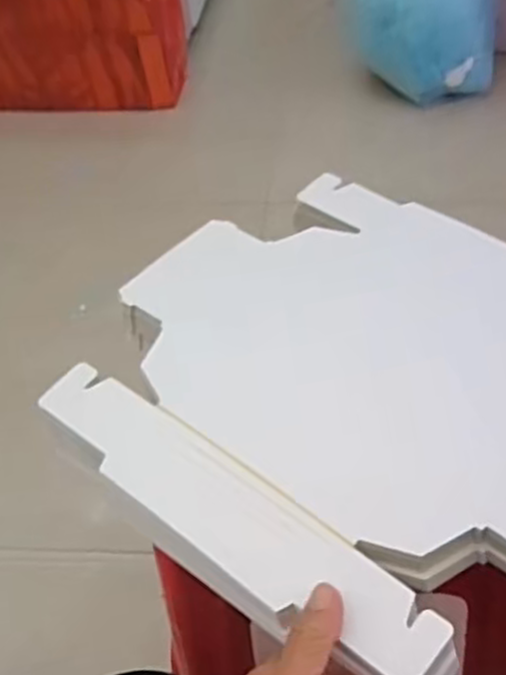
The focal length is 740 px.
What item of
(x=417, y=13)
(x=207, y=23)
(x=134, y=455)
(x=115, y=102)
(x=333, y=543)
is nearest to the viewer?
(x=333, y=543)

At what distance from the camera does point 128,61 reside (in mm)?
1733

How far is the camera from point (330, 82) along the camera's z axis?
1.75m

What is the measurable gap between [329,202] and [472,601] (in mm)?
345

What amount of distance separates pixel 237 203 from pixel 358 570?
51.07 inches

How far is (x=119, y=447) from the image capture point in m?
0.48

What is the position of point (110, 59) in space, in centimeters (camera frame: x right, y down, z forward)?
(-30.8, -60.8, 174.0)

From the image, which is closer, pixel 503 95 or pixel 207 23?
pixel 503 95

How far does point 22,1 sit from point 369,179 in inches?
31.98

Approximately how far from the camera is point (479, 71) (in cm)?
168.7

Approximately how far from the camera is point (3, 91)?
182.1 centimetres

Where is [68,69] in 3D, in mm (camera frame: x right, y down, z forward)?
(-406, -593, 1769)

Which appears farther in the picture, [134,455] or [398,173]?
[398,173]

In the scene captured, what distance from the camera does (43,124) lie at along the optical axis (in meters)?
1.82

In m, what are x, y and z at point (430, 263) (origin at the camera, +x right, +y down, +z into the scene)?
(0.139, -0.057, 0.575)

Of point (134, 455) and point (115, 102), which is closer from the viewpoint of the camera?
point (134, 455)

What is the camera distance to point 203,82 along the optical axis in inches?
71.87

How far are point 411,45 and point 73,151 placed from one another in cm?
78.4

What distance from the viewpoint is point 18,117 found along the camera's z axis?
1.84 m

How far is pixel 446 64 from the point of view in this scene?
1.65m

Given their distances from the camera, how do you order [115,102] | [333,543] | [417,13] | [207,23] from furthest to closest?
[207,23], [115,102], [417,13], [333,543]

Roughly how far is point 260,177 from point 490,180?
0.51m

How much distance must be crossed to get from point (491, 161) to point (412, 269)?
3.901ft
